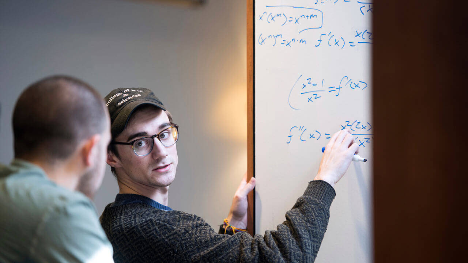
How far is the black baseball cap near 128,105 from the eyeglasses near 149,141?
Estimated: 0.11m.
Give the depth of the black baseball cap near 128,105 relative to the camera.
Somewhere near 1.29m.
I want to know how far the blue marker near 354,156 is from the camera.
It's roughly 1.29m from the lens.
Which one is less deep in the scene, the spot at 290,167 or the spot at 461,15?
The spot at 461,15, I think.
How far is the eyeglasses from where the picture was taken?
1.32m.
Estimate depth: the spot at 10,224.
0.84m, roughly.
